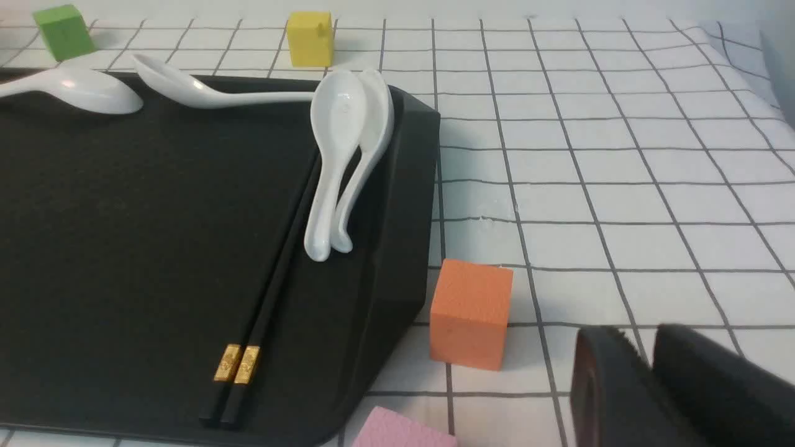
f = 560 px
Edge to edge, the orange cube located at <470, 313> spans 3 centimeters.
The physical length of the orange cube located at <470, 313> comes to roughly 5 centimeters.
